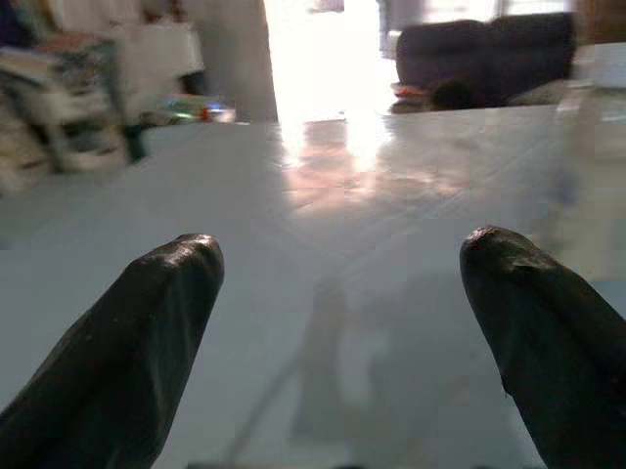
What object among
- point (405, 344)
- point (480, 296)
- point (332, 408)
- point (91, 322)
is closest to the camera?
point (91, 322)

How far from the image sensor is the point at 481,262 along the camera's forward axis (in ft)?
0.28

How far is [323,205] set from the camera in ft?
1.27

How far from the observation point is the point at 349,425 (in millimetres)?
168

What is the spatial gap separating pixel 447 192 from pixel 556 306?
0.34 meters

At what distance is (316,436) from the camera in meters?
0.17

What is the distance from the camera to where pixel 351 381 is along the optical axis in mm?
190

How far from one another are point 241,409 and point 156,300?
13.2cm

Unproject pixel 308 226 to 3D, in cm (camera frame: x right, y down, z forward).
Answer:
(-0.7, -0.6, 34.7)

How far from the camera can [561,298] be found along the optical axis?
0.07m

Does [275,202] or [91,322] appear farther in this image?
[275,202]

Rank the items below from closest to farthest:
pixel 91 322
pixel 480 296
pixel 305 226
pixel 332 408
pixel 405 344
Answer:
pixel 91 322 → pixel 480 296 → pixel 332 408 → pixel 405 344 → pixel 305 226

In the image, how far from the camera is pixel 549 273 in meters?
0.07

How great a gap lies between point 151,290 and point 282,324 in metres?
0.17

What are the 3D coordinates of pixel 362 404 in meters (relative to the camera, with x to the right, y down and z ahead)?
(0.021, 0.077, 0.177)

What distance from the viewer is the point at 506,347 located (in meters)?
0.08

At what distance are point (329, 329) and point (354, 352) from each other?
0.02 m

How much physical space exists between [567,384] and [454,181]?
0.38m

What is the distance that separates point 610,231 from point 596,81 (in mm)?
86

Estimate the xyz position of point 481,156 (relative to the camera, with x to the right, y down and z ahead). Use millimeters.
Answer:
(204, -94, 488)

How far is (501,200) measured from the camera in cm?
36.6

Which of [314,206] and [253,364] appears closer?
[253,364]
